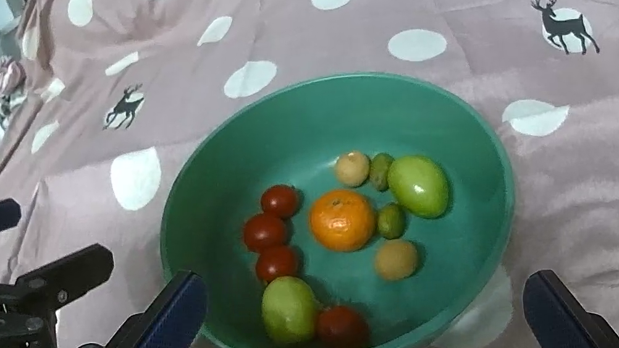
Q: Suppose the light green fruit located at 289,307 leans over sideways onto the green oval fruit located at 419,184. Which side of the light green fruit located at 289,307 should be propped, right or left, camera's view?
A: right
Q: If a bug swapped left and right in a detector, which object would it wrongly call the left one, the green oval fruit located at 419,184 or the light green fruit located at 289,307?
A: the green oval fruit
